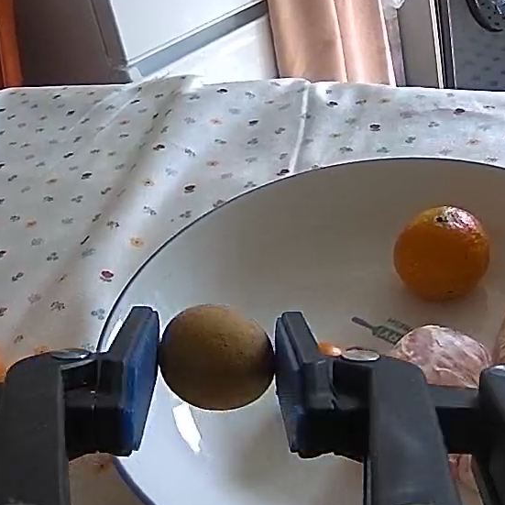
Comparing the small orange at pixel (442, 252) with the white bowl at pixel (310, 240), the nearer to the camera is the small orange.
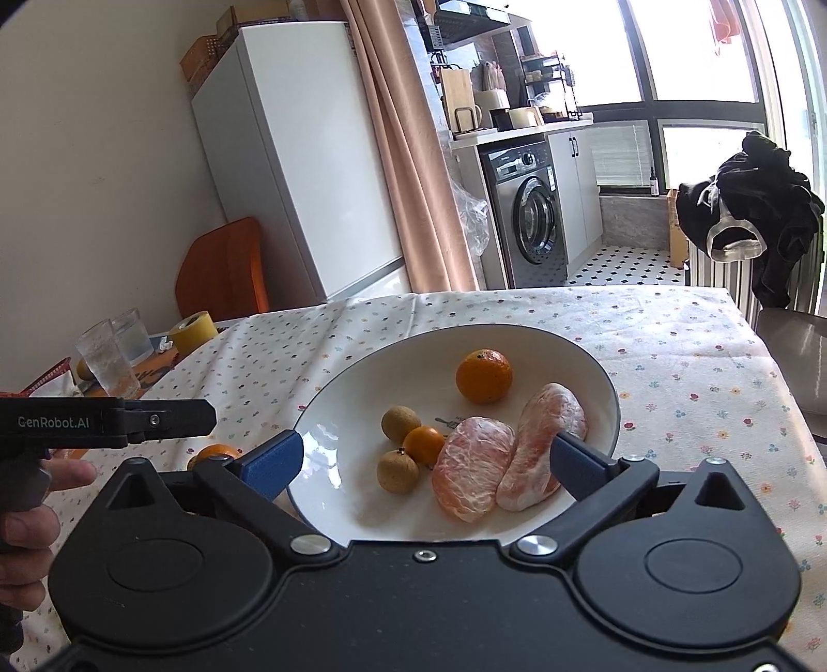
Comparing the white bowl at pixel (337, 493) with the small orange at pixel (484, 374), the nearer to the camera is the white bowl.
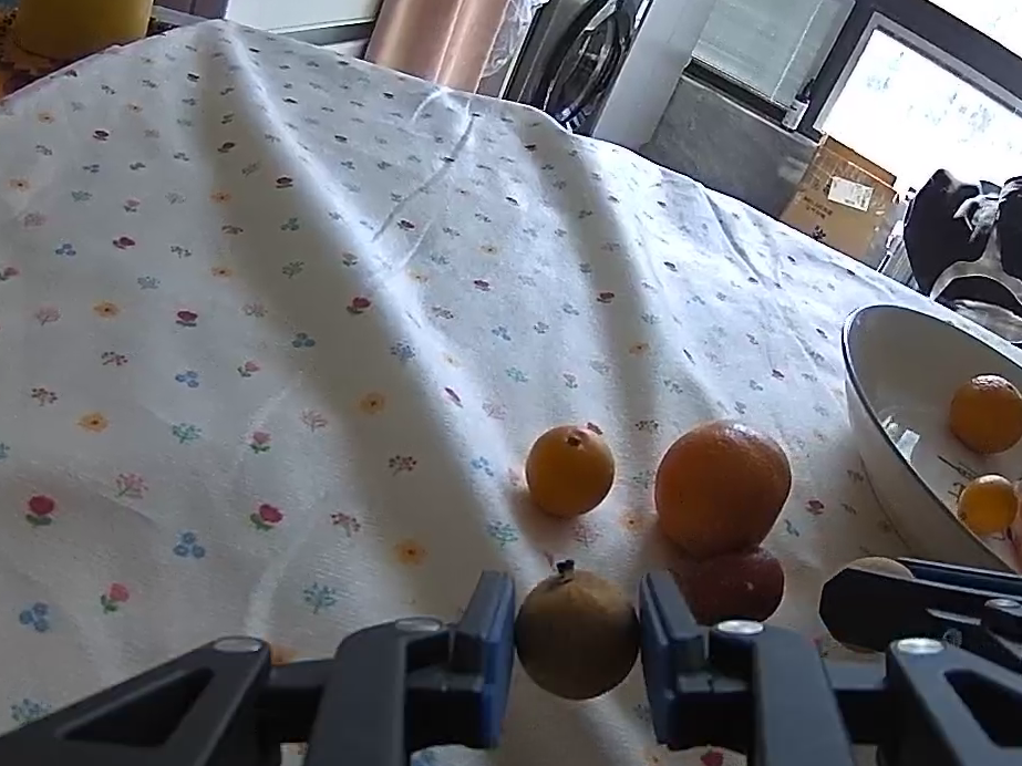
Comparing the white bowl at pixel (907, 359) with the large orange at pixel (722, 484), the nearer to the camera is the large orange.
